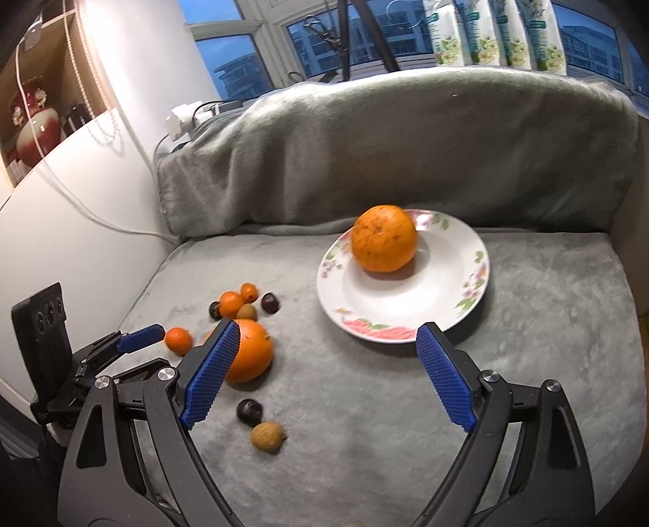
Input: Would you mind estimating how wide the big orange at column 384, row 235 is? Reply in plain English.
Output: Edge to edge, the big orange at column 384, row 235 spans 69mm.
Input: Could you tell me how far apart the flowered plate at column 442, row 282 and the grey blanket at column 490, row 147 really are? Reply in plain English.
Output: The vector from the flowered plate at column 442, row 282 to the grey blanket at column 490, row 147 has a length of 156mm.
